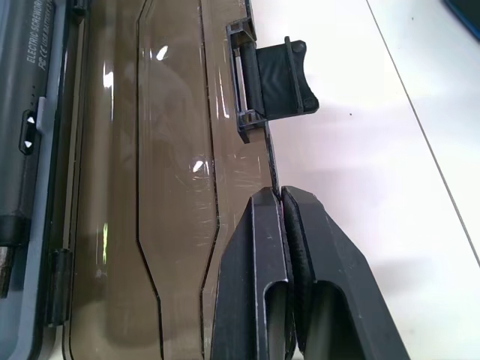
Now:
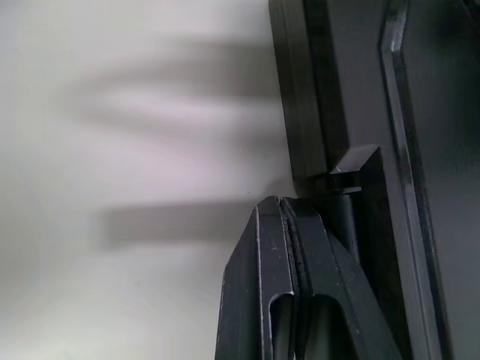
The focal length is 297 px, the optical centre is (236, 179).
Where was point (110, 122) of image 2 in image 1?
out of view
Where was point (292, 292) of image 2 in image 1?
on the gripper
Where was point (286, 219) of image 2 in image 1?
on the gripper
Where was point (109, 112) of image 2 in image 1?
out of view
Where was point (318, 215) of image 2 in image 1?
on the gripper
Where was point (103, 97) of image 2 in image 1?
out of view
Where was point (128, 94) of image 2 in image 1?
out of view
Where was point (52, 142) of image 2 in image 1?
out of view
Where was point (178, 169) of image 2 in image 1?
out of view
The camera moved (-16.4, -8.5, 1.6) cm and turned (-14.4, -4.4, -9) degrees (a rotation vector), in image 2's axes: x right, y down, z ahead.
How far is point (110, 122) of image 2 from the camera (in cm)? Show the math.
Same point in image 1: out of view, so can't triangulate
Depth by eye ≈ 10.3 cm
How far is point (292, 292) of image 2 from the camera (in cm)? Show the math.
Same point in image 1: it moves with the camera, so can't triangulate
Depth by eye ≈ 5.9 cm
